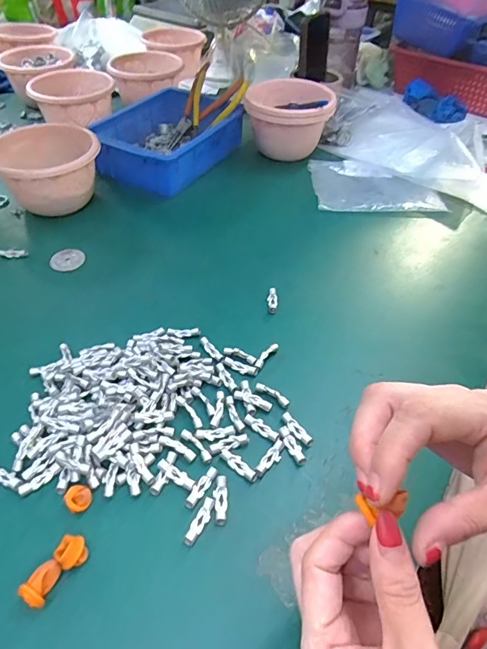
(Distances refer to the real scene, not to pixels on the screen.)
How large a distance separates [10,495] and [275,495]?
0.698 ft

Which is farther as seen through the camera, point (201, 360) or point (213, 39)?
point (213, 39)

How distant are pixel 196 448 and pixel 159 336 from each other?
5.36 inches

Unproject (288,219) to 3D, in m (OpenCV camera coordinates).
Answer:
(0.067, -0.158, 0.626)

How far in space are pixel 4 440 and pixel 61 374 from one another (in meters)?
0.07

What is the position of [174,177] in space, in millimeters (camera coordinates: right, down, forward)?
(-106, -226, 632)

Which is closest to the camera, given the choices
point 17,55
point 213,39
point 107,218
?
point 107,218

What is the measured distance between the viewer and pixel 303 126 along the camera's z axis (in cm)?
68.8

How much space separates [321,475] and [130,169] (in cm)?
51.7

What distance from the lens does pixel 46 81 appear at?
2.443ft

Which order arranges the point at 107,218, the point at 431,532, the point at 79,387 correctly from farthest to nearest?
the point at 107,218, the point at 79,387, the point at 431,532

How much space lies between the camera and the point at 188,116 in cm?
75.4

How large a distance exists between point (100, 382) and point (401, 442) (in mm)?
290

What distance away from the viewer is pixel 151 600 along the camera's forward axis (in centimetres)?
30.1

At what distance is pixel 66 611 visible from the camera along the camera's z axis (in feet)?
0.97

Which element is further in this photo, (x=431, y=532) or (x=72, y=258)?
(x=72, y=258)

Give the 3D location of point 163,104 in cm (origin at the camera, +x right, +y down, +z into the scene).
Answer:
(-15.2, -41.8, 77.7)

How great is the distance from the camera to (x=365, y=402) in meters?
0.22

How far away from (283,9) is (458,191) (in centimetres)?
75.4

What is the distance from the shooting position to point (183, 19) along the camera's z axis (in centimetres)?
106.5

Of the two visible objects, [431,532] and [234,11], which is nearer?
[431,532]

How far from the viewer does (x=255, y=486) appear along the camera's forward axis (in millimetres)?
352

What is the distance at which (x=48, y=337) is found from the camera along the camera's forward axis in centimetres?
44.9
